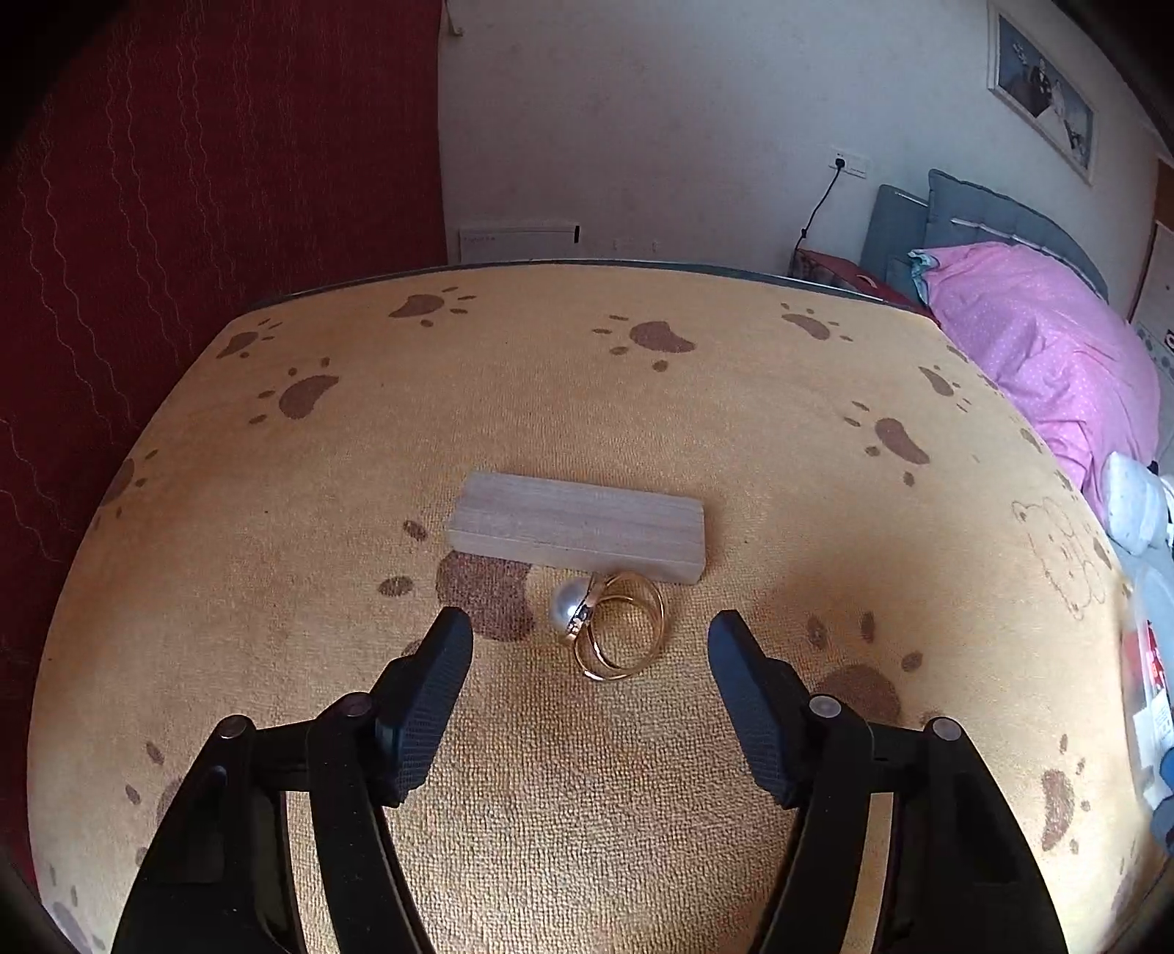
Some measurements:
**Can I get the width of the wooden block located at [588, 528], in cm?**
Approximately 3.1 cm.

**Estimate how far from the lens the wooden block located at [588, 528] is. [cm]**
15.5 cm, roughly.

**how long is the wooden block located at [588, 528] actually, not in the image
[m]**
It's about 0.089 m long.

